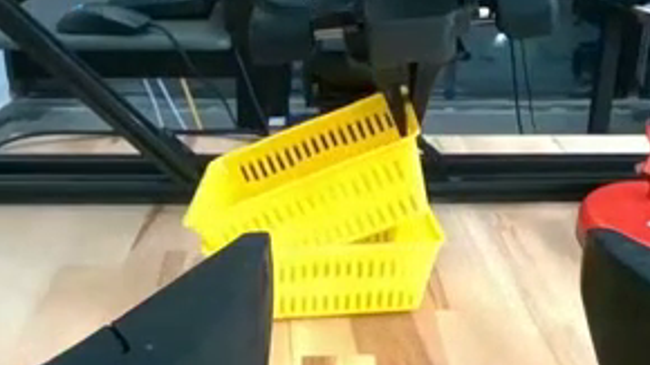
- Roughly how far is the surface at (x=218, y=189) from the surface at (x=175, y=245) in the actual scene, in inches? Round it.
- 3 inches
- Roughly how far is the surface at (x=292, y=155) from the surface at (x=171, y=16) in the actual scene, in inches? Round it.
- 25 inches
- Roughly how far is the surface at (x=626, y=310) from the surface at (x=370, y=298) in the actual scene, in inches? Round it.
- 16 inches
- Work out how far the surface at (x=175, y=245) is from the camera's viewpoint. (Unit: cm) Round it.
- 58 centimeters
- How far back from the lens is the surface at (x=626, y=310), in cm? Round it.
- 9 centimeters
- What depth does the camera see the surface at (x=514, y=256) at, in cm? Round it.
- 57 centimeters
